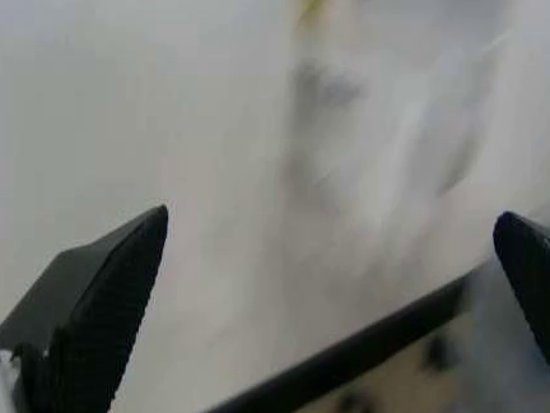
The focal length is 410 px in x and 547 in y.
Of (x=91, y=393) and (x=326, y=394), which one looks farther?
(x=326, y=394)

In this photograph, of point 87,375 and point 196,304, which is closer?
point 87,375

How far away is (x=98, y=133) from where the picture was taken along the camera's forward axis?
13.18 inches

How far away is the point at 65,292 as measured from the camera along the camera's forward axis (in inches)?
3.43

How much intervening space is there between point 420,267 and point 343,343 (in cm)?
13.1

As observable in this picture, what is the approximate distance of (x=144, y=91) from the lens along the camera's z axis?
1.118ft

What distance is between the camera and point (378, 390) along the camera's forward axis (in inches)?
20.84

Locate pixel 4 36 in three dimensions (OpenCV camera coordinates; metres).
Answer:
(-0.185, -0.087, 0.293)

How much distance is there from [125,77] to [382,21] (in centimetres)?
20.5

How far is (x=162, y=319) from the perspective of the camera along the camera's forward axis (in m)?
0.406

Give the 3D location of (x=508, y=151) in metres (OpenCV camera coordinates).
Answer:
(0.326, -0.057, 0.556)

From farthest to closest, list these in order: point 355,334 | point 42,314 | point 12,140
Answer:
point 355,334 → point 12,140 → point 42,314

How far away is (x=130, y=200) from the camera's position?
14.19 inches

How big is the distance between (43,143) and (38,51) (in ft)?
0.166

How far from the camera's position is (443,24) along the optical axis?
11.53 inches

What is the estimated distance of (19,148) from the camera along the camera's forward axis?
31.6 cm

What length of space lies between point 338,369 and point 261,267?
0.555ft

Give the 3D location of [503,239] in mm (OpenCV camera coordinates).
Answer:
(65, 7, 112)

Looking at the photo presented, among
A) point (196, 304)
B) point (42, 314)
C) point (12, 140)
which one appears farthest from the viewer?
point (196, 304)

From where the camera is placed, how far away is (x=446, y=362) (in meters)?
0.556

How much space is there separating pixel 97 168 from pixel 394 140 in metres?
0.238

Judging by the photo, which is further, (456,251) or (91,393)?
(456,251)
